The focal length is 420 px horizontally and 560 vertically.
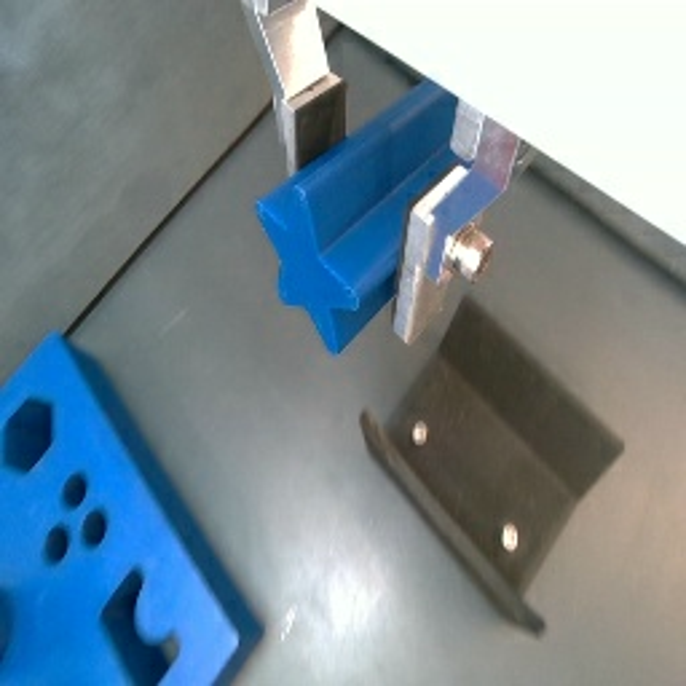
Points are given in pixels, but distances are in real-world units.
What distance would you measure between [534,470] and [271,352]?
0.205 metres

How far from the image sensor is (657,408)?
0.944 ft

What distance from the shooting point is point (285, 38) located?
123 mm

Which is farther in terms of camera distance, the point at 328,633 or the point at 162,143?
the point at 162,143

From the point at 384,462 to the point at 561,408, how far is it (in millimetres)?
117

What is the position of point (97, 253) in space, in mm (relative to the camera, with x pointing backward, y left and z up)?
(-371, 212, 62)

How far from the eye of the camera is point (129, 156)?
368mm

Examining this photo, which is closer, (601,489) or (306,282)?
(306,282)

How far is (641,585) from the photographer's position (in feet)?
0.853

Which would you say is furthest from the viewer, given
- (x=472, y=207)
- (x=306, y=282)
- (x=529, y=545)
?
(x=529, y=545)

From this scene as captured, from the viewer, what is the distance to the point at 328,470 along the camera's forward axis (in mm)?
310

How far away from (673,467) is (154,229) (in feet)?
1.420

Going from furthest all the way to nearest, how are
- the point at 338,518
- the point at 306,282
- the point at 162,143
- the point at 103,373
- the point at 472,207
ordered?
1. the point at 162,143
2. the point at 103,373
3. the point at 338,518
4. the point at 306,282
5. the point at 472,207

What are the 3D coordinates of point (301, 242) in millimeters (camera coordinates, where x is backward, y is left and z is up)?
(-127, 10, 23)

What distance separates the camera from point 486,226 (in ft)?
1.140

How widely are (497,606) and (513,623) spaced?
0.013 m

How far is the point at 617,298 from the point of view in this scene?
0.314m

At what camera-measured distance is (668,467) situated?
0.276 metres

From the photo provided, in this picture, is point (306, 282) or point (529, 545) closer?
point (306, 282)

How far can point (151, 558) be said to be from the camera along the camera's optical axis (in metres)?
0.260

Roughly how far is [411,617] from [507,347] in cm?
14.9

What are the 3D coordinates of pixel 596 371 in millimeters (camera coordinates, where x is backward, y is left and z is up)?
(-301, -189, -14)

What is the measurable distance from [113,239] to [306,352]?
0.195 metres
